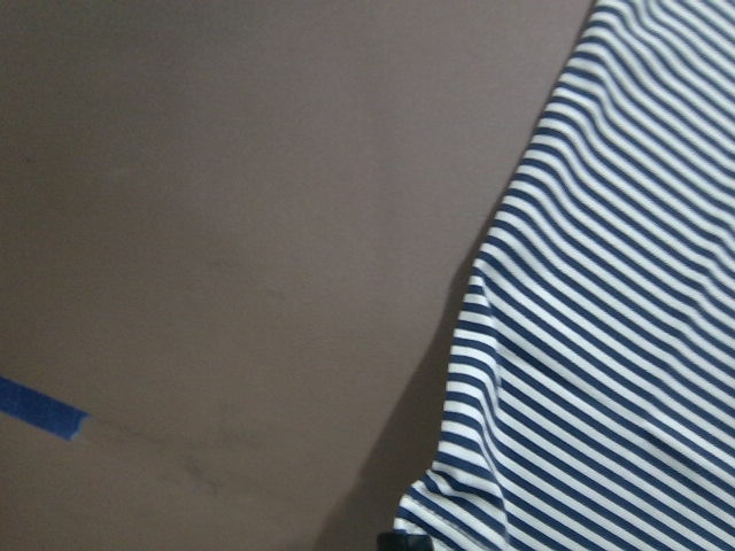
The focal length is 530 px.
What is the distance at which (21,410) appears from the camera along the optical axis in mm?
165

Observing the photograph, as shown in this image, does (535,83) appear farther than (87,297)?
Yes

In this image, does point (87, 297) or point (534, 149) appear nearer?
point (87, 297)

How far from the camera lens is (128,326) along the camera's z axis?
17.1 centimetres

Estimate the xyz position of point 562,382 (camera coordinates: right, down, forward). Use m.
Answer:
(0.067, 0.036, 0.186)

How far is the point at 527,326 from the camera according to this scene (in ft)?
0.601

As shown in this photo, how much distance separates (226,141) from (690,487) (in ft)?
0.671

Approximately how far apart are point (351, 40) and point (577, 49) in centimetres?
8.2

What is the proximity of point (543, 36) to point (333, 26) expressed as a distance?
7.6 centimetres

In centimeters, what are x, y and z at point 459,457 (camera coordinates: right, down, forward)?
(2.9, 5.6, 16.7)

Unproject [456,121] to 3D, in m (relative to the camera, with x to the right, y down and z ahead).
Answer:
(0.031, -0.055, 0.187)

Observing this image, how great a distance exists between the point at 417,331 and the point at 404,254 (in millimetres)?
27

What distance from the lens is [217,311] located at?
175 mm

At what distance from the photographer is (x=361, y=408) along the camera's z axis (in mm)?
179

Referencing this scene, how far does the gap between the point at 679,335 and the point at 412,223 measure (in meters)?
0.107

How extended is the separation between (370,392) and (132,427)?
0.252ft

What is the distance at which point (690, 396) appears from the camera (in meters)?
0.195

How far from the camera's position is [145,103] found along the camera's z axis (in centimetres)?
17.4

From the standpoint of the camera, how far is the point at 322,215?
18.0 centimetres

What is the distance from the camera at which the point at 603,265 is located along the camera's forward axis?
0.192 metres
